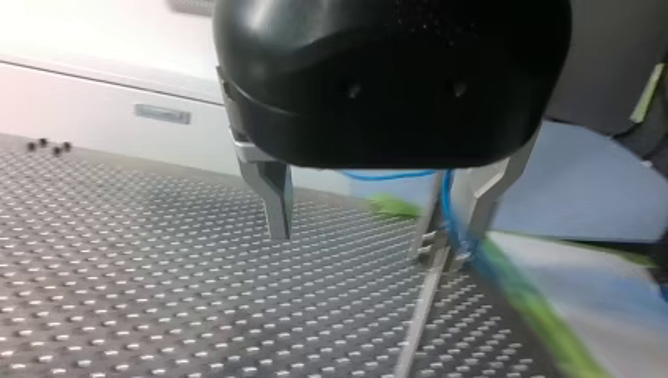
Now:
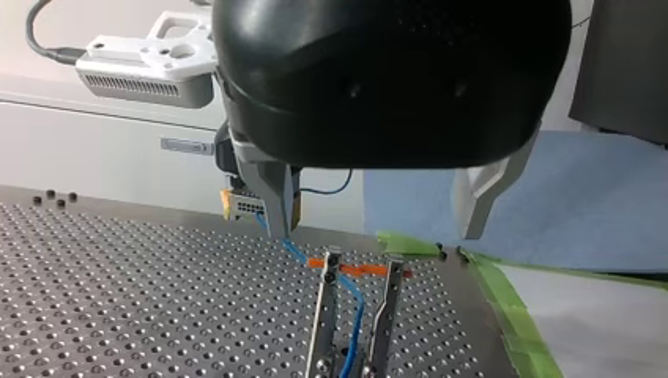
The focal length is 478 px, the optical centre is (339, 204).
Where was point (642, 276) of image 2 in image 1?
[599, 244]
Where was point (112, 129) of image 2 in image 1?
[81, 92]
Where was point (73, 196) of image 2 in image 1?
[66, 146]
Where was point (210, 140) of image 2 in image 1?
[187, 109]
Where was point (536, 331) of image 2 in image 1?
[525, 277]
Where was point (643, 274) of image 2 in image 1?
[600, 242]
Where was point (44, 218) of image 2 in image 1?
[43, 162]
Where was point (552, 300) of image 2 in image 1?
[531, 256]
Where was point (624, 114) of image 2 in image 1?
[576, 107]
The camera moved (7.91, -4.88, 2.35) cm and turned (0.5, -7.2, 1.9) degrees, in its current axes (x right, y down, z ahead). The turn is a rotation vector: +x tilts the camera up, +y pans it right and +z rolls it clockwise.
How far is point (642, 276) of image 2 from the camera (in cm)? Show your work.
Match in image 1: (599, 244)
Lens distortion: small
With the camera's turn undone = (599, 244) rotated by (-0.5, 7.2, -1.9) degrees = (685, 241)
Shift in x = 685 − 642 = 43 px
Pixels from centre = 685 − 339 = 346 px
Depth = (focal length × move right − pixels from centre × move ahead) / shift = (478 × 7.91 − 346 × 2.35) / 43 = (3780.98 − 813.1) / 43 = 2967.88 / 43 = 69.0 cm
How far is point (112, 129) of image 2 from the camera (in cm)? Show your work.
Match in image 1: (81, 92)
Lens distortion: small
With the camera's turn undone = (81, 92) rotated by (-0.5, 7.2, -1.9) degrees = (151, 110)
Shift in x = 151 − 112 = 39 px
Pixels from centre = 151 − 339 = -188 px
Depth = (focal length × move right − pixels from centre × move ahead) / shift = (478 × 7.91 − (-188) × 2.35) / 39 = (3780.98 − (-441.8)) / 39 = 4222.78 / 39 = 108.3 cm
